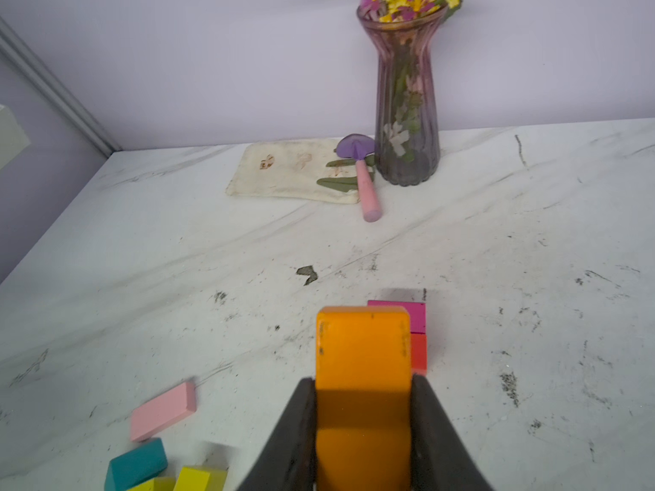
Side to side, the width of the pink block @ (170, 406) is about 3.3 cm.
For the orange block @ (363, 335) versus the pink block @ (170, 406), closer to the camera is the orange block.
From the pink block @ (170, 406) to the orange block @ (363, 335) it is 32.7 cm.
